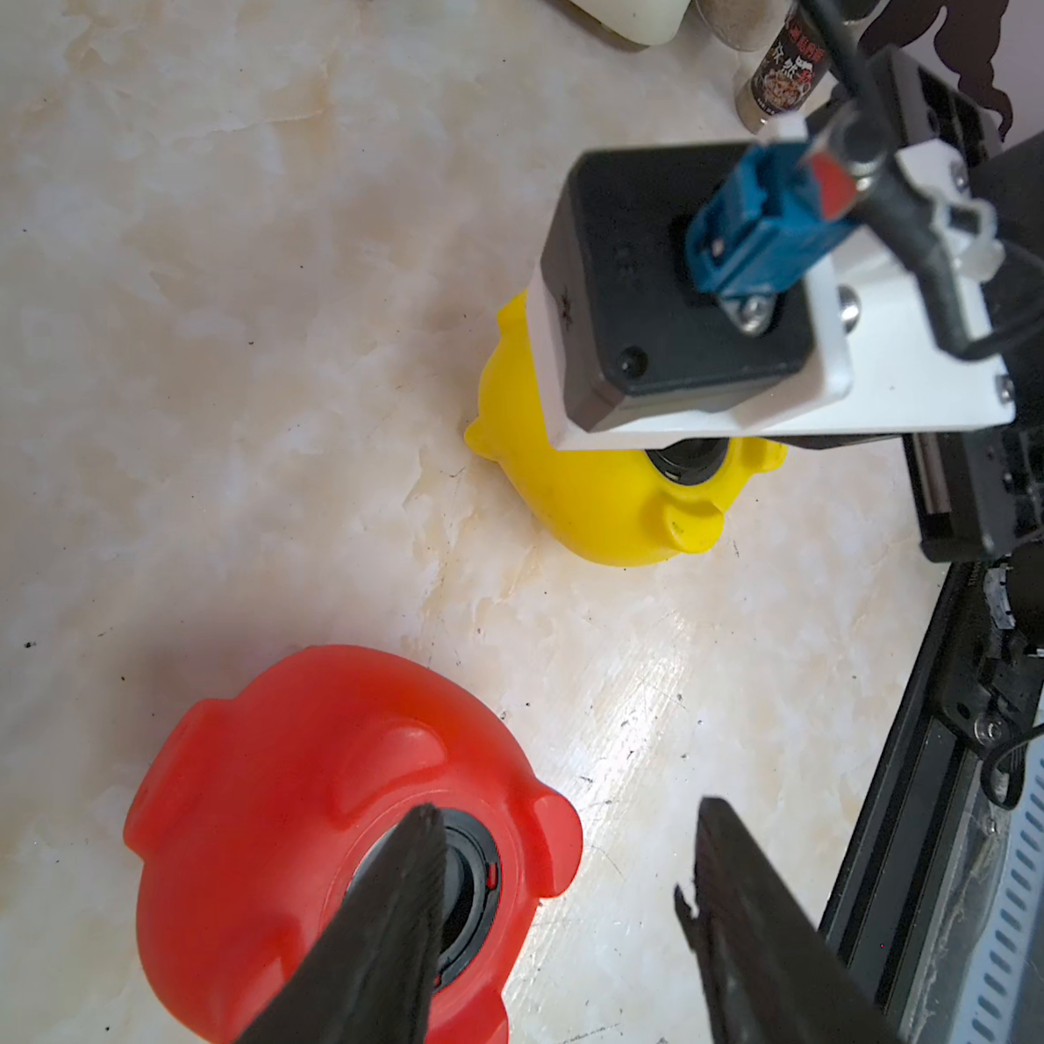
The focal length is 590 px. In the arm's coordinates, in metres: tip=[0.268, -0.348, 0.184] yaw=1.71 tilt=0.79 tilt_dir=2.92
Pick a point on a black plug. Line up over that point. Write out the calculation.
Black plug: at (478, 875)
Where the gripper would land: (471, 770)
Error right in the image ≈ 0.004 m
Error up in the image ≈ -0.027 m
Image right, in the arm's axes = (cos(yaw), sin(yaw)) = (cos(1.71), sin(1.71)) = (-0.139, 0.990)
Image up, in the arm's axes = (-sin(yaw), cos(yaw)) = (-0.990, -0.139)
Move = error right × image right + error up × image up = 0.004 × (-0.139, 0.990) + (-0.027) × (-0.990, -0.139) = (0.026, 0.008) m
Goal = tip + move = (0.268, -0.348) + (0.026, 0.008) = (0.294, -0.340) m
Distance to move = √(0.026² + 0.008²) = 0.027 m
Lined up before the move (within 0.02 m)? 0.027 ≥ 0.02, so no
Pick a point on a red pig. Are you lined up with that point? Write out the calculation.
Red pig: at (298, 821)
Where the gripper would land: (471, 770)
Error right in the image ≈ -0.044 m
Error up in the image ≈ -0.008 m
Image right, in the arm's axes = (cos(yaw), sin(yaw)) = (cos(1.71), sin(1.71)) = (-0.139, 0.990)
Image up, in the arm's axes = (-sin(yaw), cos(yaw)) = (-0.990, -0.139)
Move = error right × image right + error up × image up = -0.044 × (-0.139, 0.990) + (-0.008) × (-0.990, -0.139) = (0.014, -0.042) m
Goal = tip + move = (0.268, -0.348) + (0.014, -0.042) = (0.282, -0.390) m
Distance to move = √(0.014² + (-0.042)²) = 0.044 m
Lined up (within 0.02 m)? 0.044 ≥ 0.02, so no
